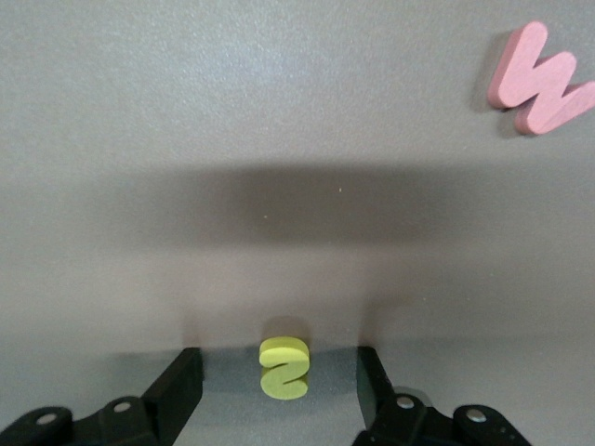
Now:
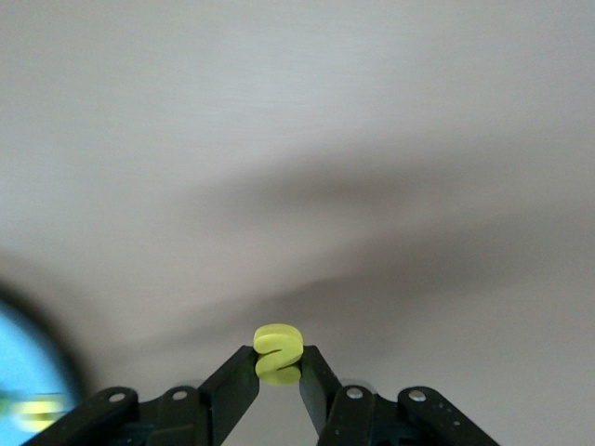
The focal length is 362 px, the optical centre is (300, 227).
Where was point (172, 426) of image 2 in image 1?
on the gripper
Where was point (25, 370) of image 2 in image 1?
out of view
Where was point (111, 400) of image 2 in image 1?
on the gripper
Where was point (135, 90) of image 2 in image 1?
out of view
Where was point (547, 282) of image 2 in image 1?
[168, 233]
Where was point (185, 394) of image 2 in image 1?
on the gripper
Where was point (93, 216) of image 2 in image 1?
out of view
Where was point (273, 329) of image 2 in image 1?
moved
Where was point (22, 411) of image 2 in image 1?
out of view
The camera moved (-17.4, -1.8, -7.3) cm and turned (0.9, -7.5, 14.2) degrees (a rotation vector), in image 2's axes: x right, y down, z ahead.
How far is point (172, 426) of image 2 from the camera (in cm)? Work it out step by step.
Match in image 1: it moves with the camera, so can't triangulate
Estimated depth ≈ 9.2 cm
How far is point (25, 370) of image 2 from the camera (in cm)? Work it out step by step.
Match in image 1: out of view, so can't triangulate
Estimated depth ≈ 23.6 cm
